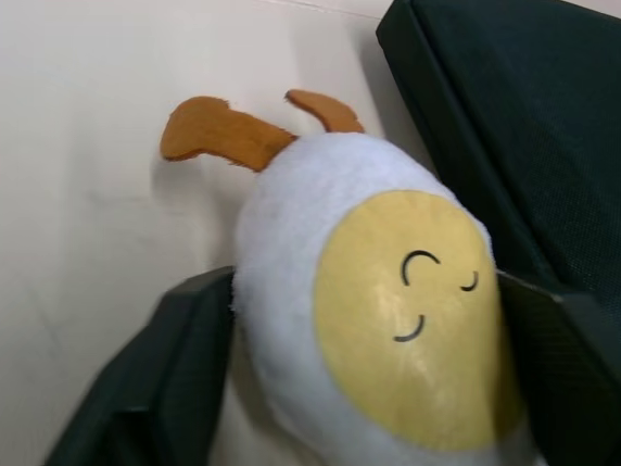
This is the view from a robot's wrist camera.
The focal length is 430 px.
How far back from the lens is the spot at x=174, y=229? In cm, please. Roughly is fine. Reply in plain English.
The spot at x=174, y=229 has a depth from the camera of 11 cm.
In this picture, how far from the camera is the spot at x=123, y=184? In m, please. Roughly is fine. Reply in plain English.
The z-distance from the camera to the spot at x=123, y=184 is 0.12 m.
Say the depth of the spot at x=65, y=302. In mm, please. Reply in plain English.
The distance between the lens and the spot at x=65, y=302 is 97 mm.
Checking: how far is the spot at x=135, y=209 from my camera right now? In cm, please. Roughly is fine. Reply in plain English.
From the viewpoint of this photo, the spot at x=135, y=209 is 11 cm away.
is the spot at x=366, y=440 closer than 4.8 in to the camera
Yes.
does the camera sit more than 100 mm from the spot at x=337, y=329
No.
